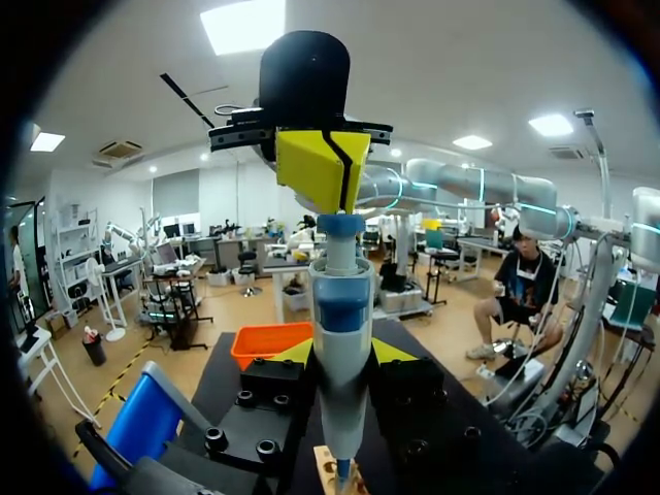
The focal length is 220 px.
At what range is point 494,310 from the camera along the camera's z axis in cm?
139.9

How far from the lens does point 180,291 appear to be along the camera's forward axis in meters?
2.027

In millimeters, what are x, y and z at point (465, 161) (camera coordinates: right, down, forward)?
(3190, -2461, 4528)

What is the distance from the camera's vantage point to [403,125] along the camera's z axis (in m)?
3.115

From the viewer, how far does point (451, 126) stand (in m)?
2.835

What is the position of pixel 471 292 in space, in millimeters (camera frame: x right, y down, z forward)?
(2084, 546, 3001)

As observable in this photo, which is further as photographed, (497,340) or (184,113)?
(184,113)

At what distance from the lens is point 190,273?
1.534m

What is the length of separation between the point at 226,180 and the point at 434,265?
5231 millimetres

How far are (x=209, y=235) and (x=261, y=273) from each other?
1943 mm

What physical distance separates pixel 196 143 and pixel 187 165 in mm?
1476

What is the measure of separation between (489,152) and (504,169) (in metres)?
1.611

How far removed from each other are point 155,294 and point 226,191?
11.362 ft

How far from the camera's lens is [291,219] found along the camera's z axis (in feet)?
16.858

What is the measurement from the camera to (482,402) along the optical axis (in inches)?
33.56

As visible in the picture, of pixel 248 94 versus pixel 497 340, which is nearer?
pixel 497 340

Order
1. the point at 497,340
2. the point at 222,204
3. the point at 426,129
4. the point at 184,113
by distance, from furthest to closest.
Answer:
the point at 222,204, the point at 426,129, the point at 184,113, the point at 497,340

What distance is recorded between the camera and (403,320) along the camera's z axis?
90.99 inches

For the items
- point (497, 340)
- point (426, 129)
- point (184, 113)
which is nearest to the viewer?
point (497, 340)

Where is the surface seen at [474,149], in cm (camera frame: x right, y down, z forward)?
(297.3, -240.9, 373.3)

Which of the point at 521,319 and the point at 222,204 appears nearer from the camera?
the point at 521,319

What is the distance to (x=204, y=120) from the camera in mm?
2154

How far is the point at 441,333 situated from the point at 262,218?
451.1cm
